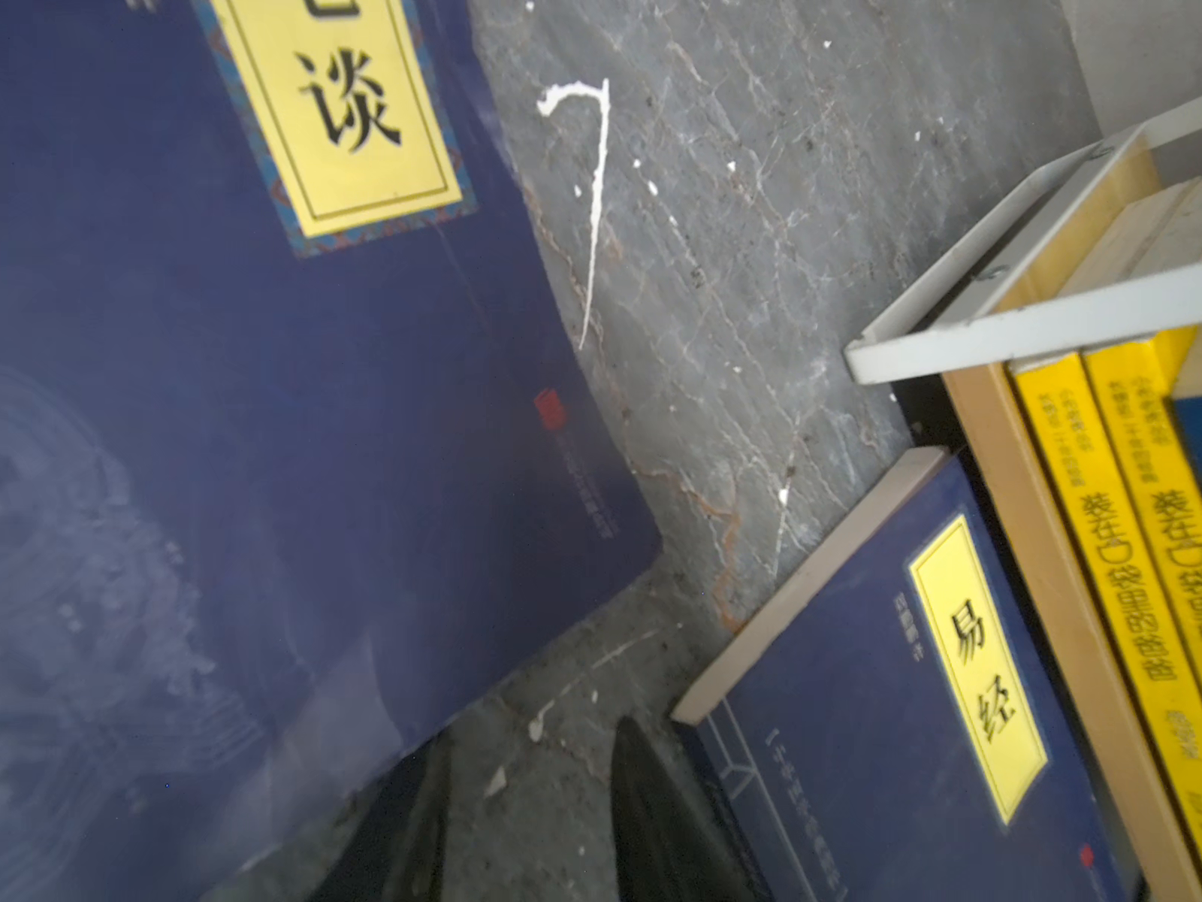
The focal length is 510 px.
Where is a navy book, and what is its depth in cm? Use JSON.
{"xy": [874, 724], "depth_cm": 14.1}
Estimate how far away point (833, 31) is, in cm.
18.6
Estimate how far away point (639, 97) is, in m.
0.139
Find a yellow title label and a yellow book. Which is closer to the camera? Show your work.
Yellow title label: pixel (949, 577), depth: about 15.8 cm
Yellow book: pixel (1054, 389), depth: about 13.2 cm
Compare the depths: 13.2 < 15.8
Closer to the camera: yellow book
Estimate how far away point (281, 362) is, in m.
0.083
